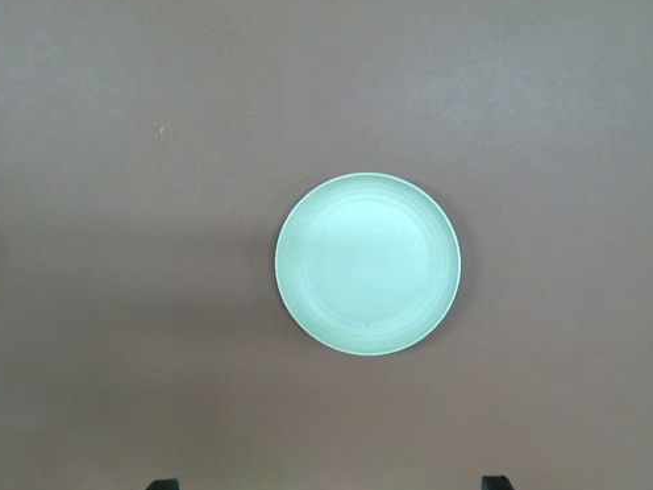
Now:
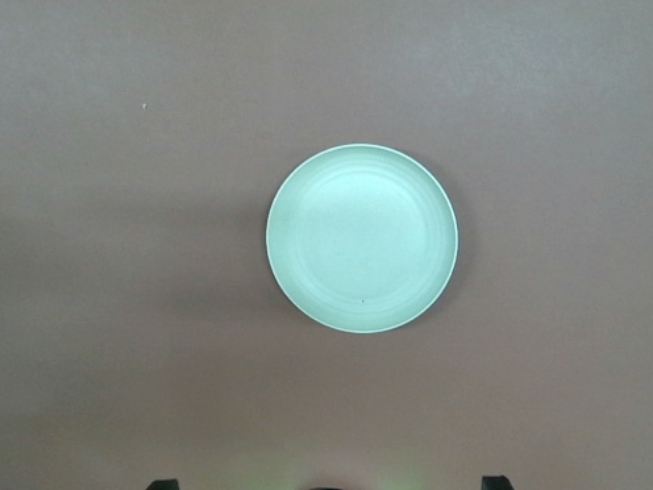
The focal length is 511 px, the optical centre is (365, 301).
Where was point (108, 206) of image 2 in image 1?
[121, 225]
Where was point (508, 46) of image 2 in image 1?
[512, 86]
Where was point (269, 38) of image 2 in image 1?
[285, 71]
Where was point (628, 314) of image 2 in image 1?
[623, 343]
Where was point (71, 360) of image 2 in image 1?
[74, 375]
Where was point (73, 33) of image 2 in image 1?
[97, 60]
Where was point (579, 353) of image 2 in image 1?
[576, 380]
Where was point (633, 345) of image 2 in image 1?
[628, 373]
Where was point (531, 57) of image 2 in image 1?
[533, 97]
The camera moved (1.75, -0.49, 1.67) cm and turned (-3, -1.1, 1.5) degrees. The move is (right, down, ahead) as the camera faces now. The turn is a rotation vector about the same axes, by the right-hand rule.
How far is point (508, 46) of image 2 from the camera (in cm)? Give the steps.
Same point in image 1: (512, 86)
Lens distortion: small
With the camera's turn undone = (512, 86) rotated by (3, 1.1, -1.5) degrees = (520, 48)
Disparity in x = 520 - 508 = 12 px
Pixels from centre = 520 - 365 = 155 px
Depth = (focal length · move right - pixels from centre · move ahead) / disparity = (511 · 1.75 - 155 · 1.67) / 12 = (894.25 - 258.85) / 12 = 635.4 / 12 = 52.9 cm
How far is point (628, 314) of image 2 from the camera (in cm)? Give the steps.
Same point in image 1: (623, 343)
Lens distortion: small
With the camera's turn undone = (623, 343) rotated by (3, 1.1, -1.5) degrees = (635, 310)
Disparity in x = 635 - 628 = 7 px, too small to triangulate
Estimated depth ≈ 62.2 cm
